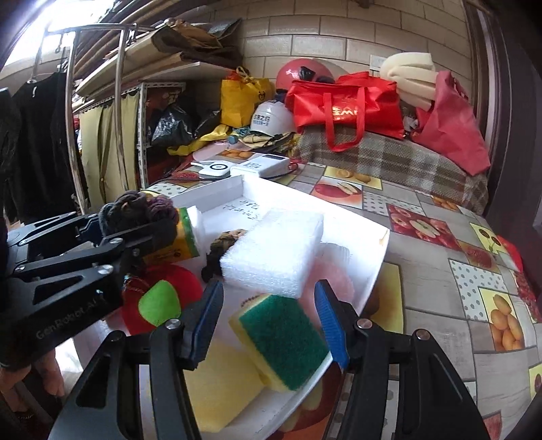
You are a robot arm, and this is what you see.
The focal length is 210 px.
[request] closer to camera: point (x=139, y=247) or point (x=228, y=238)?
[reply] point (x=139, y=247)
[request] Point (x=138, y=95) — depth?
[reply] ~70.2 cm
[request] Which one is more in the foreground, point (x=193, y=383) or point (x=305, y=123)?
[reply] point (x=193, y=383)
[request] Does point (x=112, y=288) lie beyond 4 cm of the camera?
[reply] yep
[request] Distance of point (x=132, y=78) from the lens?
[reply] ~62.0 cm
[request] Find the distance between point (x=138, y=95) and point (x=132, y=78).
[reply] ~10.2 cm
